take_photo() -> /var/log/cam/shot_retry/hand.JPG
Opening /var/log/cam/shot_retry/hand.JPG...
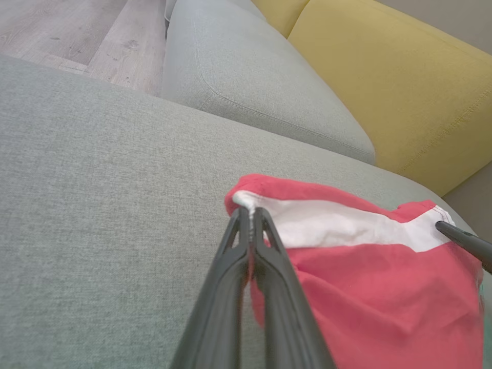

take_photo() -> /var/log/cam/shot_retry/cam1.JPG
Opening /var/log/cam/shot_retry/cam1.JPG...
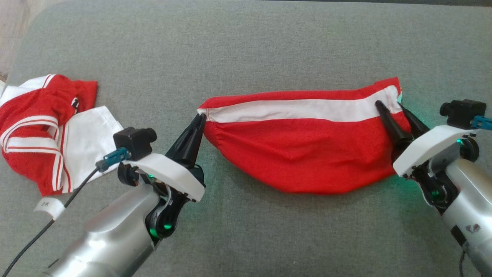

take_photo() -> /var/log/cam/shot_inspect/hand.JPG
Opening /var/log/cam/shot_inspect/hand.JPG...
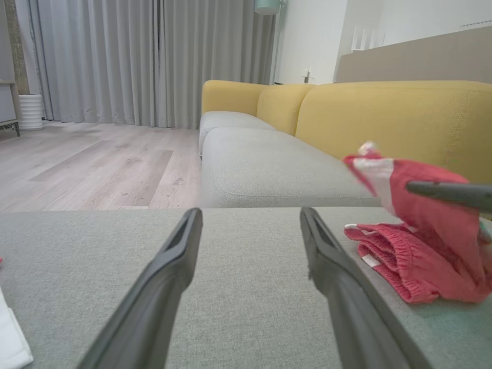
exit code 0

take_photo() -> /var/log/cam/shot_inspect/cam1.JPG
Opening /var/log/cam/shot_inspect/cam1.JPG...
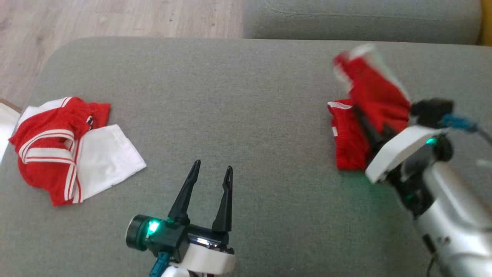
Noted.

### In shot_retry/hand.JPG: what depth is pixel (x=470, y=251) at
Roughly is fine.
roughly 9 in

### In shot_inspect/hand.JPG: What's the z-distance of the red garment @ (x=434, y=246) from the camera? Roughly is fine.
roughly 10 in

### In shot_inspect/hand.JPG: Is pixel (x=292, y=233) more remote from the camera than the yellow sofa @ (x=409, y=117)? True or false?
false

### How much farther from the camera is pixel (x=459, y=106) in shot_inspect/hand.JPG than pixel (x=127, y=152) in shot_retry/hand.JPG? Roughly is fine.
17 in

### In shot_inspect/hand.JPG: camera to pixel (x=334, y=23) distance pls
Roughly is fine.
roughly 74 in

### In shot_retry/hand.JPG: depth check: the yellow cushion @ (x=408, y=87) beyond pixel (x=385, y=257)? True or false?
true

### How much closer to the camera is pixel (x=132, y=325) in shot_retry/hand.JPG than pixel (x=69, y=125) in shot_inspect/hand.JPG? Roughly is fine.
120 in

